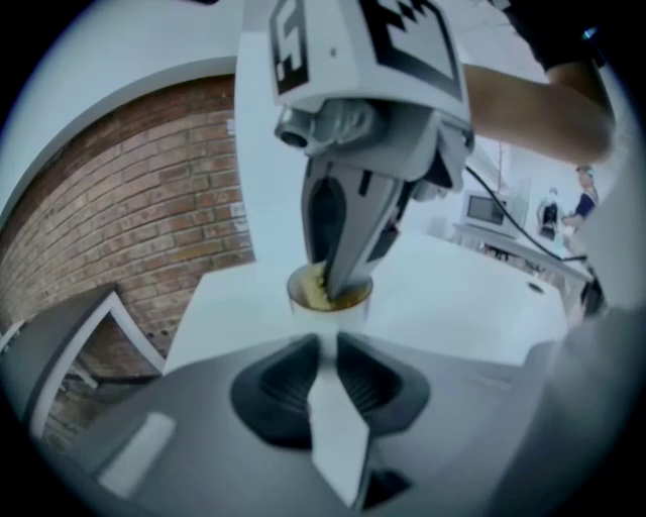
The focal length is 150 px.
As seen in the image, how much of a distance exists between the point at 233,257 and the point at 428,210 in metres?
1.19

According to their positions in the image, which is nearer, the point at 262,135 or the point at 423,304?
the point at 423,304

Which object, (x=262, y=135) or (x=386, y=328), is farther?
(x=262, y=135)

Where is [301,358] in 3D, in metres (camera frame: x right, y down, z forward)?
(-0.011, 0.050, 0.066)

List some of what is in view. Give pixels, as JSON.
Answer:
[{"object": "cup", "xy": [328, 300]}]

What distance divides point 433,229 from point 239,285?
1.28 m

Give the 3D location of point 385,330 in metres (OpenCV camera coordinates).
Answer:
(0.083, 0.099, 0.186)

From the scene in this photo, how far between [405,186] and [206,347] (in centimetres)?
28.0

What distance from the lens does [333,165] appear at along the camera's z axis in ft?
0.34

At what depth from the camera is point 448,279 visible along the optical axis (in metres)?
0.28

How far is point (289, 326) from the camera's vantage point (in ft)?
0.66

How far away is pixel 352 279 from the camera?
0.375ft

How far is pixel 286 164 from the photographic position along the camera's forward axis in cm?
34.4

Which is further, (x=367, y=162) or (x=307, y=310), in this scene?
(x=307, y=310)

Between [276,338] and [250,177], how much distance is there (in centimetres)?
35.6

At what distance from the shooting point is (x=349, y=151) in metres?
0.09

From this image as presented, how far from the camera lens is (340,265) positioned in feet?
0.37

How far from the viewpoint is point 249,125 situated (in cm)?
27.5
